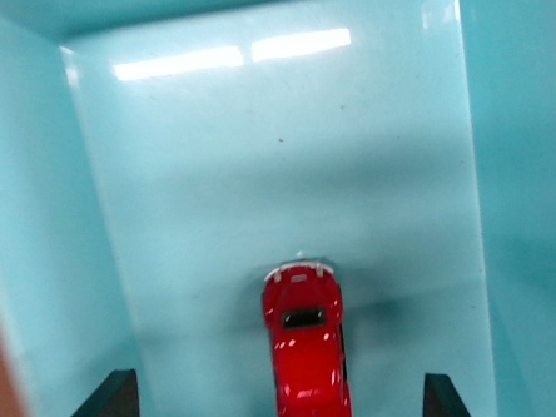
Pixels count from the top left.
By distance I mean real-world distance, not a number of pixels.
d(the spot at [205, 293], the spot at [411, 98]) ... 7 inches
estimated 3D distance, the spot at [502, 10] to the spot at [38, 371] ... 10 inches
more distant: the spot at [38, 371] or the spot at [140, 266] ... The spot at [140, 266]
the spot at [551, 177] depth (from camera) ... 8 inches
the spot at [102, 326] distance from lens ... 11 inches
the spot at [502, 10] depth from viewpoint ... 8 inches
